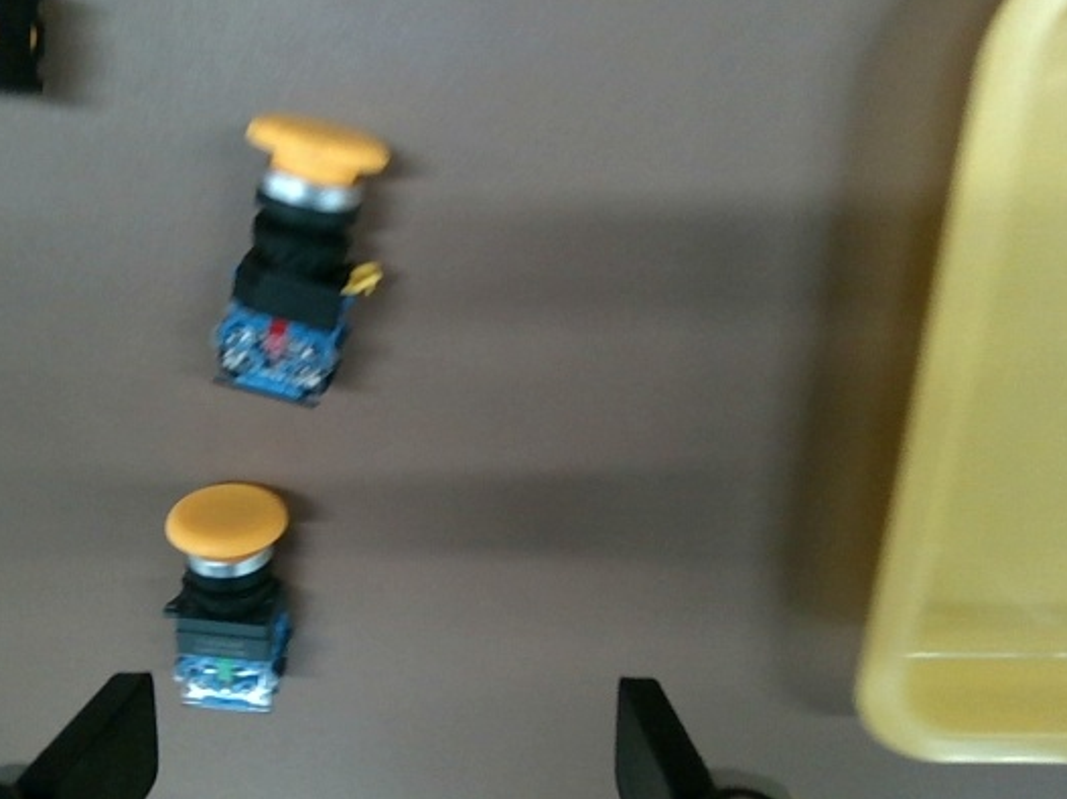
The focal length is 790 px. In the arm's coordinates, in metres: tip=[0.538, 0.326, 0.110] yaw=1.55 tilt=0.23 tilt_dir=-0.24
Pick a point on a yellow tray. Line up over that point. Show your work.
Yellow tray: pixel (1011, 430)
Spot straight below the gripper: (428, 472)
Offset right in the picture ≈ 0.194 m
Offset up in the picture ≈ 0.016 m
Picture right, in the arm's axes = (cos(yaw), sin(yaw)) = (cos(1.55), sin(1.55)) = (0.021, 1.000)
Picture up, in the arm's axes = (-sin(yaw), cos(yaw)) = (-1.000, 0.021)
Move = offset right × picture right + offset up × picture up = 0.194 × (0.021, 1.000) + 0.016 × (-1.000, 0.021) = (-0.012, 0.194) m
Goal = tip + move = (0.538, 0.326) + (-0.012, 0.194) = (0.526, 0.520) m
Distance to move = √((-0.012)² + 0.194²) = 0.194 m
Lined up to begin with (within 0.02 m)? 0.194 ≥ 0.02, so no
